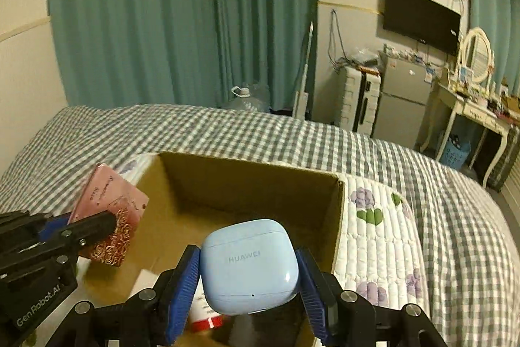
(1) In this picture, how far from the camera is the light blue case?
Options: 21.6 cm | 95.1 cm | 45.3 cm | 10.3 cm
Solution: 10.3 cm
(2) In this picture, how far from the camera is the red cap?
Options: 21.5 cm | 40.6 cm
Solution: 21.5 cm
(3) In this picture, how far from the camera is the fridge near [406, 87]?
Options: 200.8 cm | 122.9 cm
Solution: 122.9 cm
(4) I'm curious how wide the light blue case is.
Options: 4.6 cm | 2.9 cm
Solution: 4.6 cm
